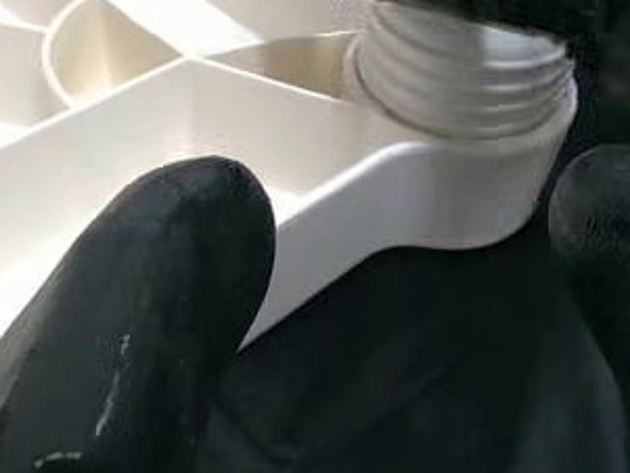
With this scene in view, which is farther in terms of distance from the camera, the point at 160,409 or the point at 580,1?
the point at 580,1

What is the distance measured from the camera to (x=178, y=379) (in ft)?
0.23

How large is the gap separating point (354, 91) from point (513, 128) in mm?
33

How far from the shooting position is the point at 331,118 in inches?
6.80

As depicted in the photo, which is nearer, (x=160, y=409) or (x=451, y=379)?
(x=160, y=409)

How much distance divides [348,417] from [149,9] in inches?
4.79

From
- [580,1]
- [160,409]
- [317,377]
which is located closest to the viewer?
[160,409]

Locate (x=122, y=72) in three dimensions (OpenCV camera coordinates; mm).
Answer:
(-45, -39, 199)

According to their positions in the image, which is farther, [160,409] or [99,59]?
[99,59]

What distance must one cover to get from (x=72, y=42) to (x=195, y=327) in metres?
0.14

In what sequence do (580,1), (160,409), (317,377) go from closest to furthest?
1. (160,409)
2. (580,1)
3. (317,377)

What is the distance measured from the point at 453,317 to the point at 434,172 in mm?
33

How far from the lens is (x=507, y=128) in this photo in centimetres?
16.5

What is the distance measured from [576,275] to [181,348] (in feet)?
0.15

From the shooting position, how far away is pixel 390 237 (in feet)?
0.60

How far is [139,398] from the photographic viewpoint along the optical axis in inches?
2.47

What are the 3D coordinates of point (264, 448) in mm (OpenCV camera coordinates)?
(-9, 38, 162)

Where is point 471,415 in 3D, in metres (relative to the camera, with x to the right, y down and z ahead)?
(0.030, 0.034, 0.170)

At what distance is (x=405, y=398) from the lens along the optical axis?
0.563ft

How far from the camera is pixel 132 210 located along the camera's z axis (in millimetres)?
80

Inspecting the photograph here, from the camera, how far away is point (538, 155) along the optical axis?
173 mm

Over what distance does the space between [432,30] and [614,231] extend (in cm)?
8.2

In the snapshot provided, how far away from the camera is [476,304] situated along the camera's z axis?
188 millimetres
